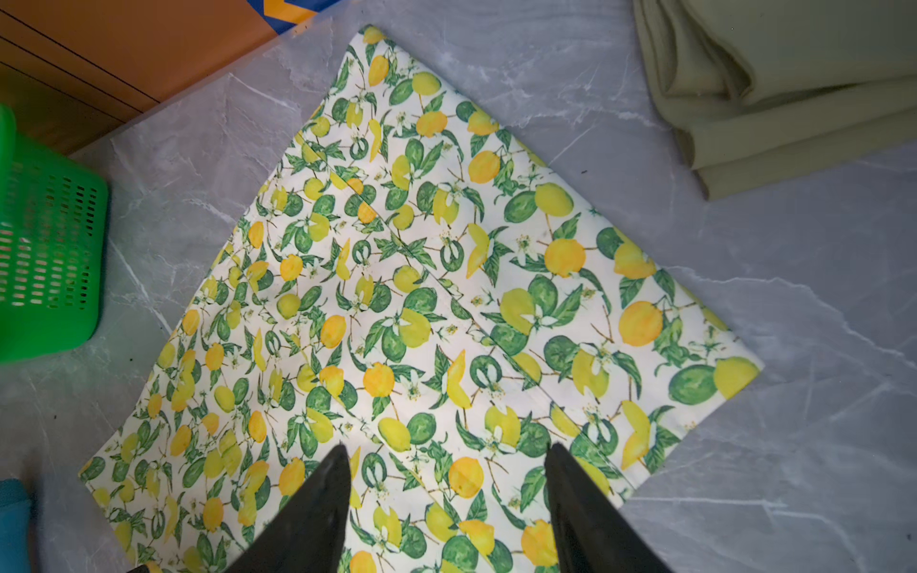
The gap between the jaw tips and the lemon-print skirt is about 0.128 meters.
